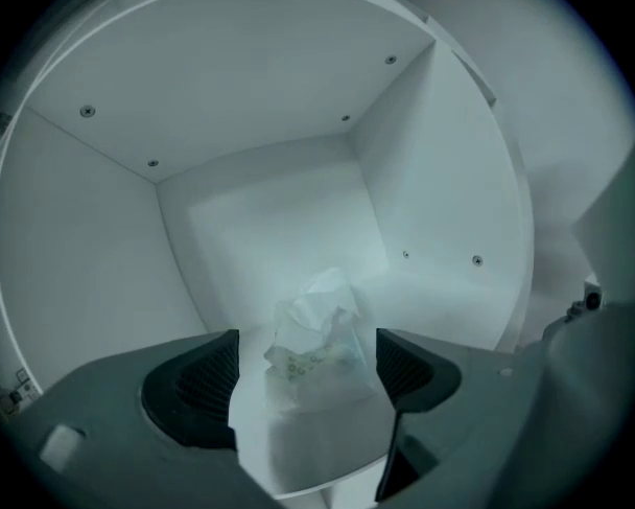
<question>Okay, the point at x=192, y=237 versus the point at x=456, y=303: which one's closer to the camera?
Options: the point at x=192, y=237 | the point at x=456, y=303</question>
<answer>the point at x=456, y=303</answer>
<question>What's the distance between the point at x=192, y=237 and the point at x=327, y=212?
Options: 24.0 cm | 37.4 cm</question>
<answer>24.0 cm</answer>
<question>Length of the straight line joining the point at x=192, y=218 and the point at x=358, y=239?
Options: 160.6 cm | 53.1 cm | 30.5 cm | 92.3 cm</question>
<answer>30.5 cm</answer>
<question>Is the point at x=244, y=154 at less than 39 cm from the camera?
Options: Yes | No</question>
<answer>Yes</answer>
<question>How far off is the point at x=244, y=154 from the point at x=456, y=303?
Options: 366.2 cm | 174.9 cm | 39.9 cm | 83.6 cm</question>
<answer>39.9 cm</answer>
<question>Which is at less depth: the point at x=192, y=218 or the point at x=358, y=239?
Options: the point at x=358, y=239 | the point at x=192, y=218</question>
<answer>the point at x=192, y=218</answer>
<question>What's the distance from my viewpoint to the point at x=327, y=212?
Options: 138.5 cm | 48.5 cm | 28.7 cm | 81.9 cm</question>
<answer>28.7 cm</answer>
